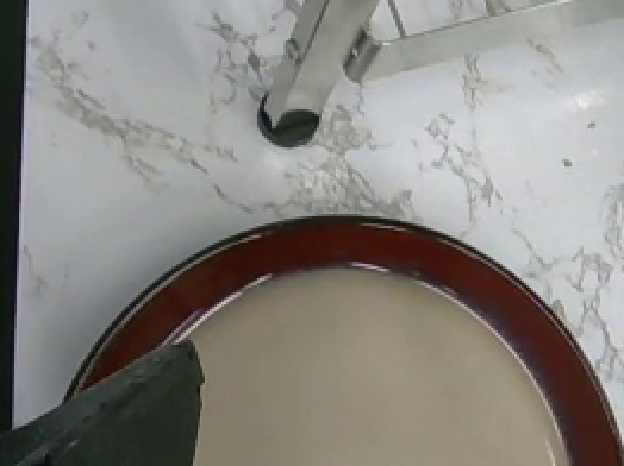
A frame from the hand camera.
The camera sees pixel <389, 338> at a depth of 14 inches.
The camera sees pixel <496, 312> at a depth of 14 inches.
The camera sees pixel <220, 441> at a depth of 13 inches.
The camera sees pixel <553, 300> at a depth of 14 inches.
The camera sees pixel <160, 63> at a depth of 14 inches.
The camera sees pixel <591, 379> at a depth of 13 inches.
